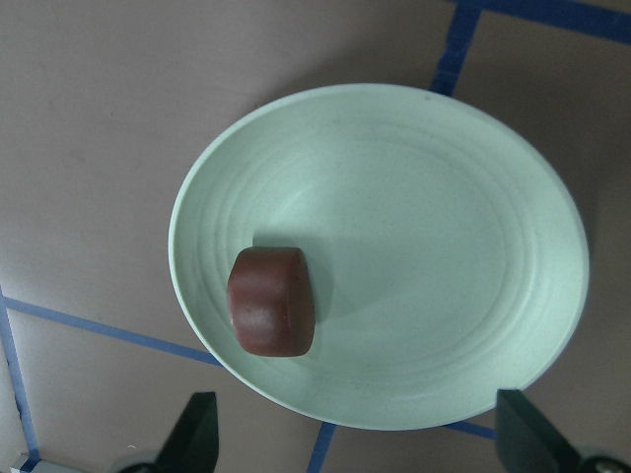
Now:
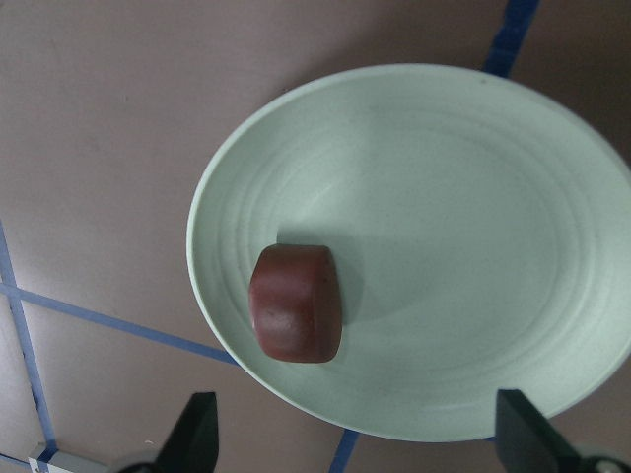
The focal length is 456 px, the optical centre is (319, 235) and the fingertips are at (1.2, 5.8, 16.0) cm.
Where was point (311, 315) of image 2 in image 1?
[284, 311]
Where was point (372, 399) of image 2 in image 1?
[345, 392]
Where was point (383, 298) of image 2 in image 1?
[351, 295]
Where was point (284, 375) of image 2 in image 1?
[262, 371]
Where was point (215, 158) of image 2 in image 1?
[194, 167]
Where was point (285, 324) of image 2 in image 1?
[261, 319]
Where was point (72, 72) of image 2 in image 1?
[60, 91]
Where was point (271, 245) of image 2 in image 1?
[247, 248]
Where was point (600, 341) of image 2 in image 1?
[546, 328]
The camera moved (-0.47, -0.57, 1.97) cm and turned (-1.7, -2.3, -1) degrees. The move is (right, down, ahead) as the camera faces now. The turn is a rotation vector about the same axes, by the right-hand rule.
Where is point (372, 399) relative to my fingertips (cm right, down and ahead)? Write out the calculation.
Same point in image 1: (345, 392)
Lens distortion: small
With the camera's turn undone = (345, 392) rotated by (1.7, 2.3, 1) degrees = (360, 378)
Parallax in y = 378 - 399 = -21 px
Pixels from centre = 378 - 235 = 143 px
Depth = (focal length * move down - pixels from centre * move ahead) / parallax = (456 * (-0.57) - 143 * 1.97) / (-21) = (-259.92 - 281.71) / (-21) = -541.63 / (-21) = 25.8 cm
Right of the camera = (x - centre x) * depth / focal length = (372 - 319) * 25.8 / 456 = 3.0 cm
Down from the camera = (y - centre y) * depth / focal length = (399 - 235) * 25.8 / 456 = 9.3 cm
Offset = (right, down, depth) - fingertips = (3.0, 9.3, 25.8) - (1.2, 5.8, 16.0) = (1.8, 3.5, 9.8) cm
If I closed now, would that point be between the fingertips? no
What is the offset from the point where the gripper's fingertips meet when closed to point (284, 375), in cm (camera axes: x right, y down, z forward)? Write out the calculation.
Same point in image 1: (262, 371)
Lens distortion: small
With the camera's turn undone = (262, 371) rotated by (1.7, 2.3, 1) degrees = (279, 355)
Parallax in y = 355 - 375 = -20 px
Pixels from centre = 355 - 235 = 120 px
Depth = (focal length * move down - pixels from centre * move ahead) / parallax = (456 * (-0.57) - 120 * 1.97) / (-20) = (-259.92 - 236.4) / (-20) = -496.32 / (-20) = 24.8 cm
Right of the camera = (x - centre x) * depth / focal length = (284 - 319) * 24.8 / 456 = -1.9 cm
Down from the camera = (y - centre y) * depth / focal length = (375 - 235) * 24.8 / 456 = 7.6 cm
Offset = (right, down, depth) - fingertips = (-1.9, 7.6, 24.8) - (1.2, 5.8, 16.0) = (-3.1, 1.8, 8.8) cm
If I closed now, would that point be between the fingertips? no
